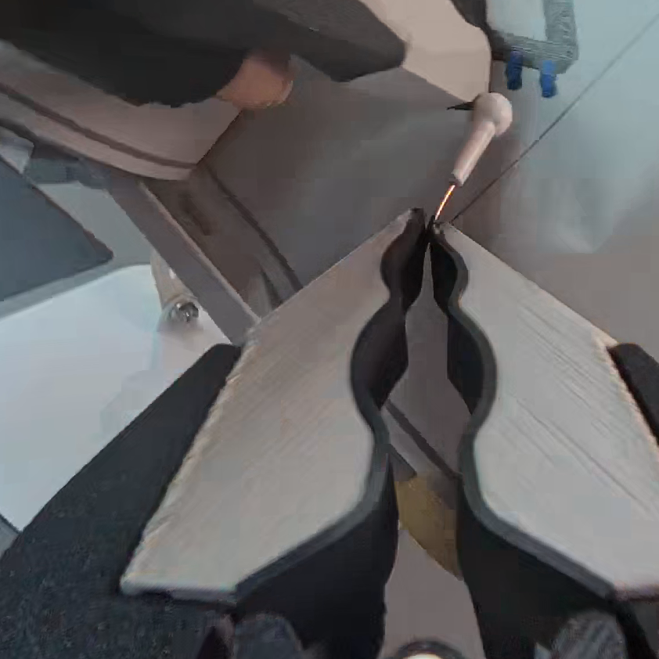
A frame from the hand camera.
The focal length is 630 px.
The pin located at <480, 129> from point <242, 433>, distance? I get 100 mm.
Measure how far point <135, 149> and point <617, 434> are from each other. It's about 147 mm.
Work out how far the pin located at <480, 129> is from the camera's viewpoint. That's 147 mm.
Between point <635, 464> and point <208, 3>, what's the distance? Approximately 73 mm.
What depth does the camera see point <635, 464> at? The camera is 73 mm from point <635, 464>.
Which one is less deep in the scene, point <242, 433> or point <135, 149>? Looks like point <242, 433>.
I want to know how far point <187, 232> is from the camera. About 195 mm.
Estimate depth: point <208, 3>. Its depth is about 71 mm.
